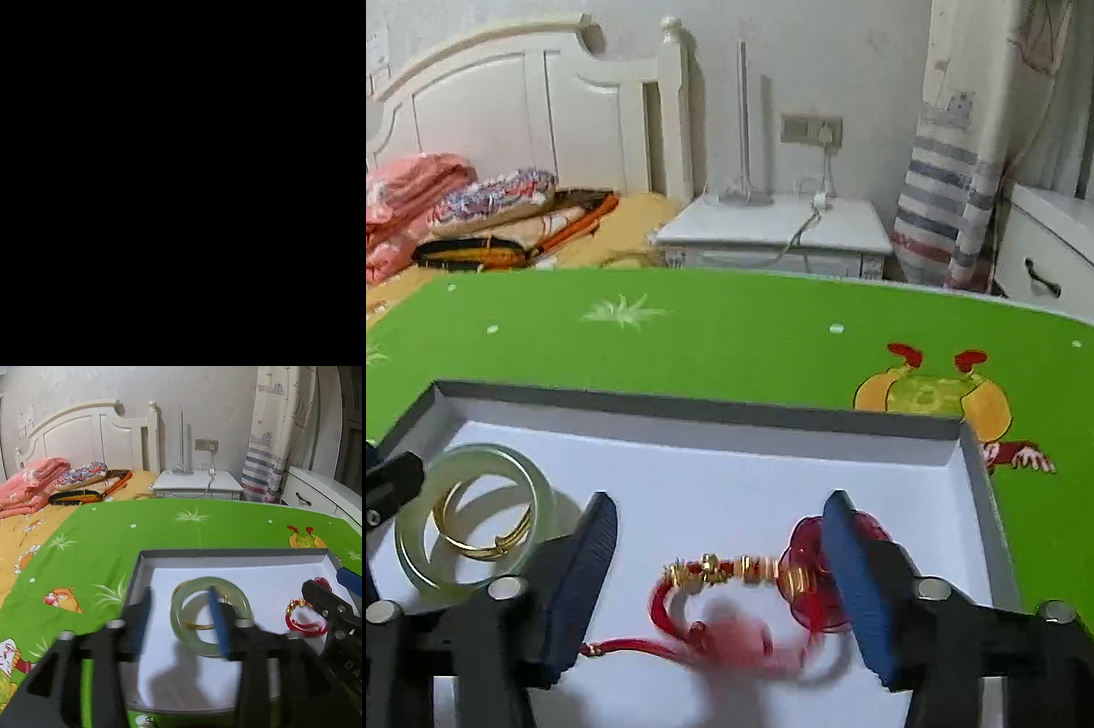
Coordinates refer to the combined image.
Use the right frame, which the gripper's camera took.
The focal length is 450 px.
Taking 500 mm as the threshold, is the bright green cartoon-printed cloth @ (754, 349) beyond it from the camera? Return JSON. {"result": false}
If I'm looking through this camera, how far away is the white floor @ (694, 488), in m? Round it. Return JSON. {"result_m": 0.20}
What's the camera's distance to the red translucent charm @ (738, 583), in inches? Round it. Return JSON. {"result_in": 6}
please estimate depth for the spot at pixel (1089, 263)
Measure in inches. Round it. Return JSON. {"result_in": 17}
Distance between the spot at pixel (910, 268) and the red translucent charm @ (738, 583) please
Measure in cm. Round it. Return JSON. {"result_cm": 96}
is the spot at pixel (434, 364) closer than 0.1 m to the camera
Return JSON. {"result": false}
